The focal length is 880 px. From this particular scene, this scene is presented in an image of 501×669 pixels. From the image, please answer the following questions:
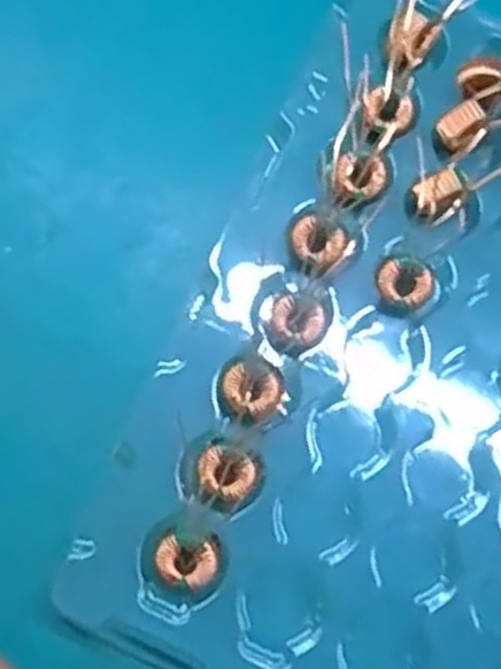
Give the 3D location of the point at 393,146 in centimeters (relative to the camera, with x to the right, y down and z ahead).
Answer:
(5.8, -7.6, 34.8)

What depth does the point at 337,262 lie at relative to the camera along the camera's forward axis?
1.103 ft

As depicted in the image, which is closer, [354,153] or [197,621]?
[197,621]

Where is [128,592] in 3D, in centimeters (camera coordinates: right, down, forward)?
(-4.1, 8.6, 30.6)

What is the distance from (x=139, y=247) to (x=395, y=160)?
0.109 metres

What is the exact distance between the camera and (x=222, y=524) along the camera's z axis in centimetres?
31.4

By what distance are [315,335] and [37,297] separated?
111mm

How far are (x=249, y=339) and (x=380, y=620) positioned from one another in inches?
4.31

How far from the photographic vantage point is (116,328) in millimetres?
345

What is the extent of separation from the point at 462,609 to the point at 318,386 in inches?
3.66

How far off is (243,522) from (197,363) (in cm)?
5.8

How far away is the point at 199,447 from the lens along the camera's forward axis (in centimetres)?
31.8

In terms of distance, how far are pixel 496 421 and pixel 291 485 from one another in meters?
0.085

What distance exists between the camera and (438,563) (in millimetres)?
325

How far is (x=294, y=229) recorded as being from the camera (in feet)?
1.106

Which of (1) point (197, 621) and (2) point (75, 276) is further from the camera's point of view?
(2) point (75, 276)

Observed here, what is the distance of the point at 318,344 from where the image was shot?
1.085ft

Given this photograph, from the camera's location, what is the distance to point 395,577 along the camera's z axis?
0.323 meters

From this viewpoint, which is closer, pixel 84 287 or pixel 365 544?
pixel 365 544

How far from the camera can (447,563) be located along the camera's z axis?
324mm

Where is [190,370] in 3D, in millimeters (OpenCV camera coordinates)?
(-22, 12, 324)
